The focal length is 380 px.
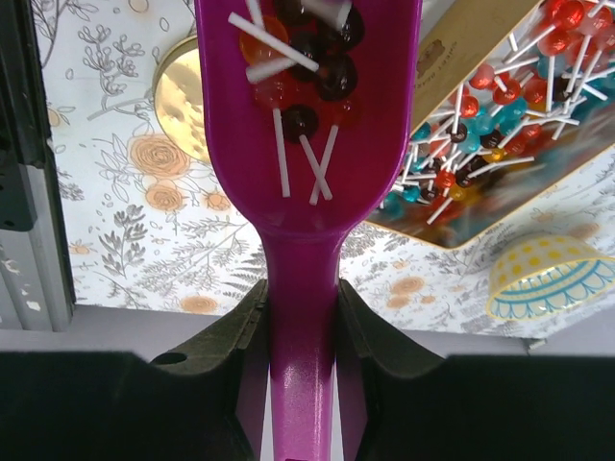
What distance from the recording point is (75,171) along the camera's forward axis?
255 millimetres

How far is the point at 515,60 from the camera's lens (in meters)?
0.22

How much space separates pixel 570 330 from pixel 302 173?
0.71 meters

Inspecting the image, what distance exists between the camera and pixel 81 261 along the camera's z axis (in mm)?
337

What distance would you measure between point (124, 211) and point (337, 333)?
23.8 centimetres

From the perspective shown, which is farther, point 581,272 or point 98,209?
point 581,272

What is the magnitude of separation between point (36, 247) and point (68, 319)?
139 millimetres

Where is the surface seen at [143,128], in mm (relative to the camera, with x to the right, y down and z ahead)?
(-102, -66, 234)

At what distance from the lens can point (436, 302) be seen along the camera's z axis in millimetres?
481

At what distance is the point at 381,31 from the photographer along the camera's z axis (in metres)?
0.10

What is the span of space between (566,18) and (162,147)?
0.24 metres

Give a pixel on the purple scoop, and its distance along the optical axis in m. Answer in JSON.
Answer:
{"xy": [307, 144], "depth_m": 0.112}

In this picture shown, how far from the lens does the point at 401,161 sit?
4.32 inches

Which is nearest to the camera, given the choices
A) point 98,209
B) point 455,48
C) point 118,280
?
point 455,48

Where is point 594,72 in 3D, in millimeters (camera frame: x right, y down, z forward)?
(164, -93, 214)

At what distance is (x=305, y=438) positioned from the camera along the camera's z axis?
5.23 inches

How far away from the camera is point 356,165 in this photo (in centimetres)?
11.2

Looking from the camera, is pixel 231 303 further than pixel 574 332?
No
